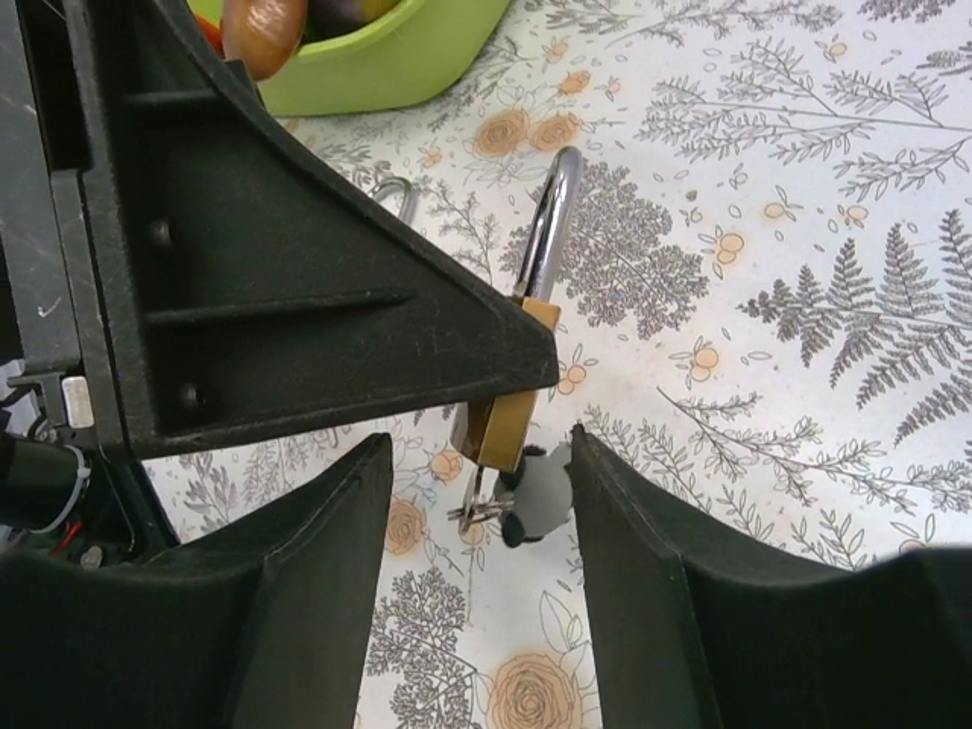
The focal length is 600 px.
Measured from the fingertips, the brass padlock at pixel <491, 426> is two centimetres away.
